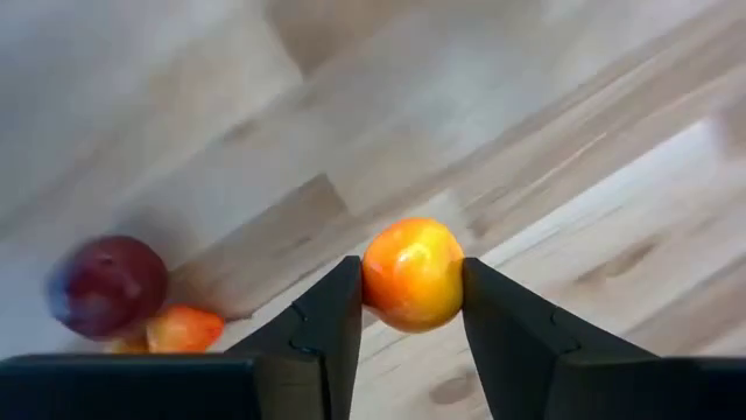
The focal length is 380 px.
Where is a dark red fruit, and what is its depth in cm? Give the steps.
Position in the image: (107, 286)
Endpoints: (75, 252), (141, 325)
Size in the image = √((141 - 75)² + (325 - 252)²) = 98 px
Actual size ≈ 4.5 cm
Distance from the camera = focal length × actual size / size in the image = 380 × 4.5 / 98 = 17.4 cm
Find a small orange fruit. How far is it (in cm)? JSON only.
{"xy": [410, 277], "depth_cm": 9.3}
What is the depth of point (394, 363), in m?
0.226
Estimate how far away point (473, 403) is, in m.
0.235
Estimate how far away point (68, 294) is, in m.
0.164
